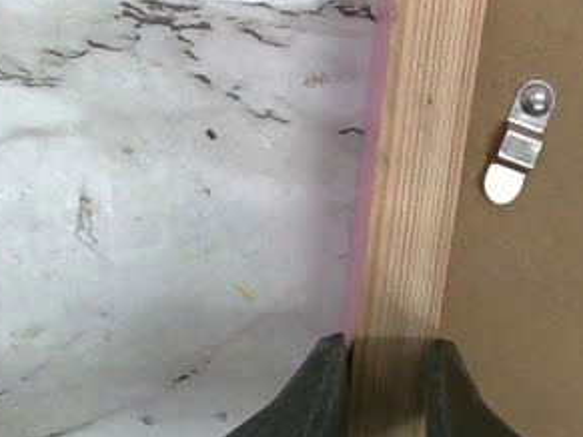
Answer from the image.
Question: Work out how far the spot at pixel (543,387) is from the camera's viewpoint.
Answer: 16.0 cm.

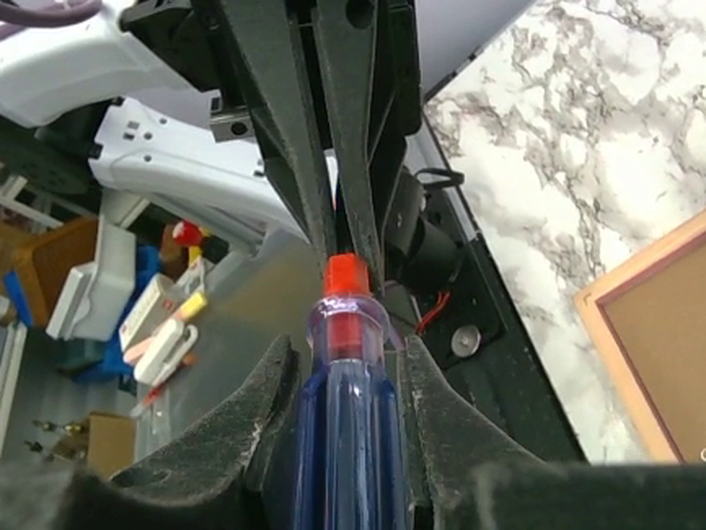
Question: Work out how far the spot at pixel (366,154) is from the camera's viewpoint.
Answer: 18.0 cm.

